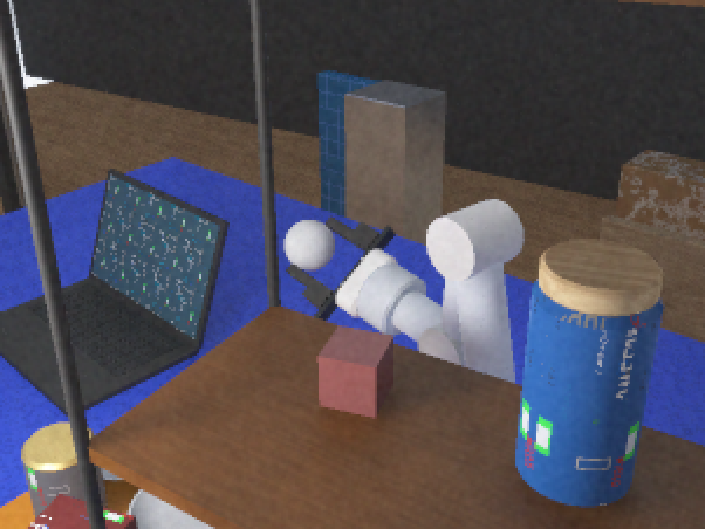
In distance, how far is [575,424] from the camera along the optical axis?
431 mm

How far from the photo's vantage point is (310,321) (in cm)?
63.3

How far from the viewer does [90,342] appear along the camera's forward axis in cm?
115.8

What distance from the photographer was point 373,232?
0.869 meters

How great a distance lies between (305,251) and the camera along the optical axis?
0.877 metres

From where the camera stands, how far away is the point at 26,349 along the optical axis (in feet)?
3.747

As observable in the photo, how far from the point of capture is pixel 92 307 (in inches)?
49.04
